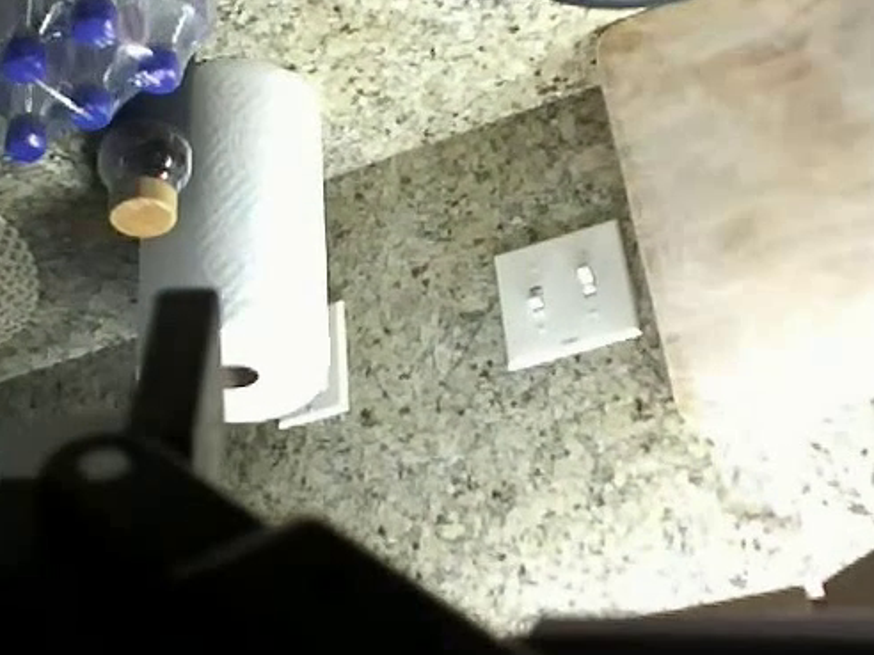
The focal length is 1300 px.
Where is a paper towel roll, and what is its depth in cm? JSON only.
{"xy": [247, 247], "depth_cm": 106.7}
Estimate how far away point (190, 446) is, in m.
0.126
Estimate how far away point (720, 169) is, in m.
1.050
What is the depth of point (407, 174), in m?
1.278
